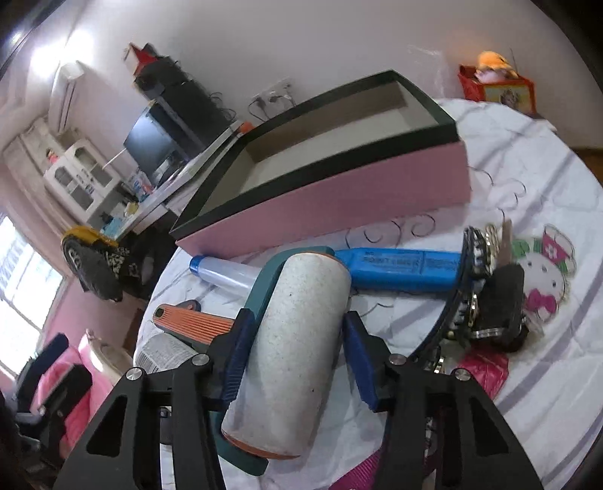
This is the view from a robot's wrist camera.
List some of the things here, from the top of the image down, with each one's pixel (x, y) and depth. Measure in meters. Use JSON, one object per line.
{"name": "computer monitor", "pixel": [147, 143], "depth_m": 1.136}
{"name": "pink box", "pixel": [375, 148], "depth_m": 0.114}
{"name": "blue tube", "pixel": [401, 270], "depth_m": 0.111}
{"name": "clear plastic bottle", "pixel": [238, 279], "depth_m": 0.173}
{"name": "orange striped object", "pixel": [200, 327], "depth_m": 0.137}

